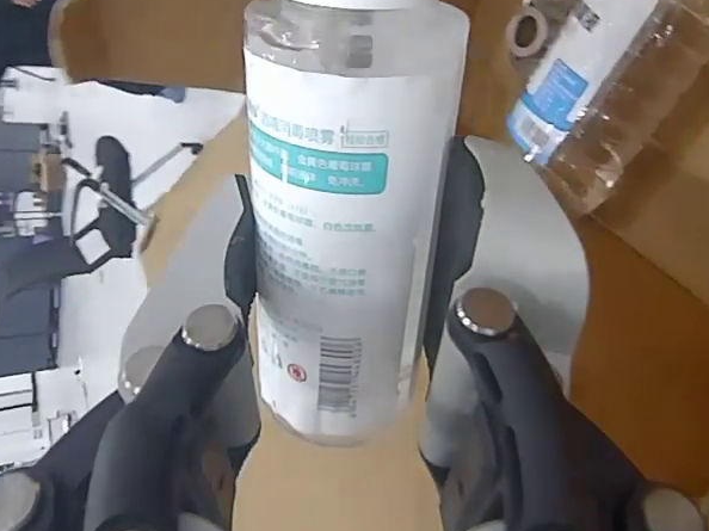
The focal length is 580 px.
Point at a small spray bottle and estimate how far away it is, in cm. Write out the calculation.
Position in the image: (352, 55)
Edges: (245, 27), (464, 53)
Apparent size = √((464 − 245)² + (53 − 27)²) = 221 px
Actual size ≈ 3.8 cm
Depth = focal length × actual size ÷ apparent size = 580 × 3.8 ÷ 221 = 10.0 cm
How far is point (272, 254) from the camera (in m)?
0.113
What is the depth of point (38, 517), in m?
0.064
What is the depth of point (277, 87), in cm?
9.8
